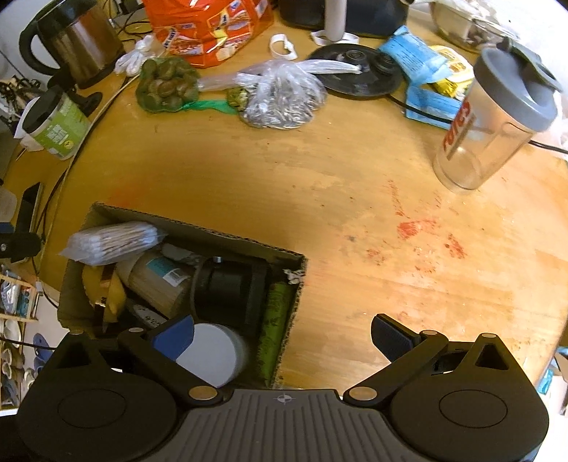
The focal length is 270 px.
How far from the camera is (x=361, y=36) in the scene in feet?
1.375

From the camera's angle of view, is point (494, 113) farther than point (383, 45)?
No

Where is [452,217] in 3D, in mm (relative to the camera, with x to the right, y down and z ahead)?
(202, -19, 283)

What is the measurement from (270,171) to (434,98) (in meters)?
0.277

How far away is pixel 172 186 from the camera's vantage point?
33.0 centimetres

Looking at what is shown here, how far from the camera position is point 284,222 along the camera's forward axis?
298 millimetres

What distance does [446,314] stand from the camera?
0.246m

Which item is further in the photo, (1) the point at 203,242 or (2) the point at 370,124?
(2) the point at 370,124

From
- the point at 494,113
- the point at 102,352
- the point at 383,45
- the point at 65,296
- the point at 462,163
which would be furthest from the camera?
the point at 383,45

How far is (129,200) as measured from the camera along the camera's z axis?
0.331 m

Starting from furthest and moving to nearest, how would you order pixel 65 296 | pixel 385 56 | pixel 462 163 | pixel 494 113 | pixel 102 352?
pixel 385 56, pixel 462 163, pixel 65 296, pixel 494 113, pixel 102 352

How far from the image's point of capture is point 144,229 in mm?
232

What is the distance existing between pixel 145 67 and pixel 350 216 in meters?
0.441

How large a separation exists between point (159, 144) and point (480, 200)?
45.4 centimetres

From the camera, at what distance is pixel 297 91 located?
316 mm

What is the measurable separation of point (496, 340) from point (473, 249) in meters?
0.249

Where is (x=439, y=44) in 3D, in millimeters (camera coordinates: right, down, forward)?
(335, -414, 417)

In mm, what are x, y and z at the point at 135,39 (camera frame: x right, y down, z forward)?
(-399, -530, 524)

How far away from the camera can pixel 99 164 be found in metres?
0.365

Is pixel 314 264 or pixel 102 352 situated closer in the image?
pixel 102 352

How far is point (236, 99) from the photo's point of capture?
0.338m

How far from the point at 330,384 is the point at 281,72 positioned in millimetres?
370

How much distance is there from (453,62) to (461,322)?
40.4 centimetres
